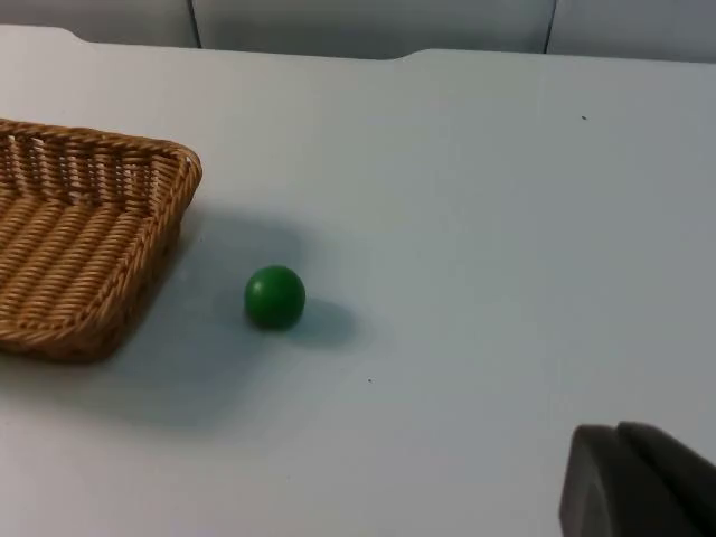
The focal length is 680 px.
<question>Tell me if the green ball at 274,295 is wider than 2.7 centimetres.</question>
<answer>yes</answer>
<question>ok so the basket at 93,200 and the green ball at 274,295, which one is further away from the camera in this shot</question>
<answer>basket</answer>
